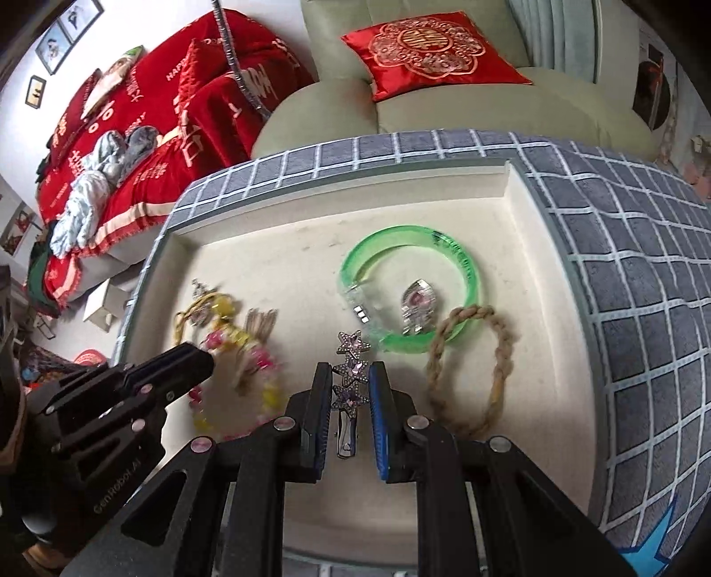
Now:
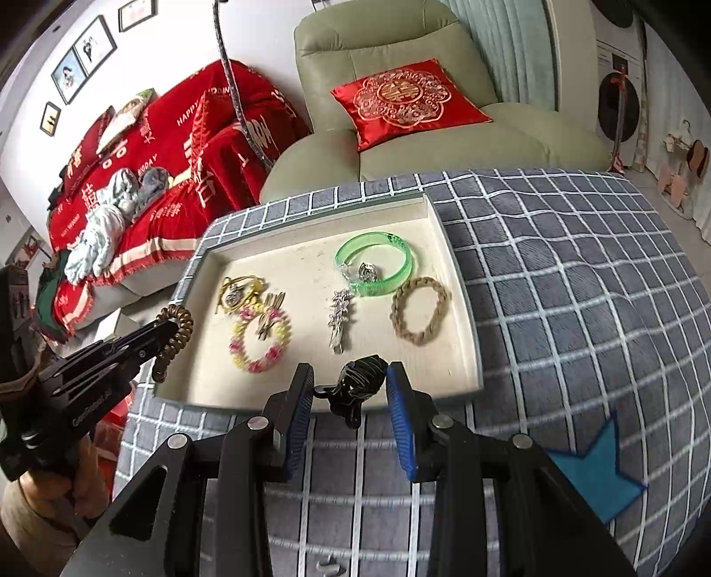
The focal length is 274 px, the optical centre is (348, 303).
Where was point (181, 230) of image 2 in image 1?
[165, 192]
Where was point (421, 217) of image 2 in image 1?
[493, 196]
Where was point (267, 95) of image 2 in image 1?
[267, 44]
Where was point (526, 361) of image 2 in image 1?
[626, 450]
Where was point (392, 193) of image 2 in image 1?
[441, 153]
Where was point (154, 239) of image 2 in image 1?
[138, 204]
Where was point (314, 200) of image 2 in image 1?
[324, 155]
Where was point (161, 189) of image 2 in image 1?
[149, 149]
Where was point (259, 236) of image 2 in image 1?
[243, 208]
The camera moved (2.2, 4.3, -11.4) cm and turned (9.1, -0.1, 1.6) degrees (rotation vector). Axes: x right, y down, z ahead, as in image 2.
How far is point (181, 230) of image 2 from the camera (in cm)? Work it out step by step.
Same point in image 1: (165, 192)
Lens distortion: too large to triangulate
Depth: about 86.8 cm
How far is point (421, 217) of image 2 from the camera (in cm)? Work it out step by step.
Same point in image 1: (493, 196)
Lens distortion: too large to triangulate
Depth: about 28.8 cm
